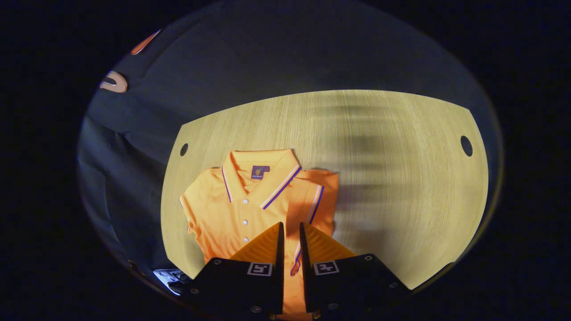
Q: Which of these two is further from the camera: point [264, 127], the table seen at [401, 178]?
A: point [264, 127]
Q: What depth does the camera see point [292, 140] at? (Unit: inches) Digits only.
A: 10.8
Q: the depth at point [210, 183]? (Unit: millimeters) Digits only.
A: 299
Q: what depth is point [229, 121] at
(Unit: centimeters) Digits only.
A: 36.4
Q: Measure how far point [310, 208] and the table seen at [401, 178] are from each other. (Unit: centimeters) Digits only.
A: 16.9
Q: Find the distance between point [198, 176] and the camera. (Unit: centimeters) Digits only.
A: 32.7
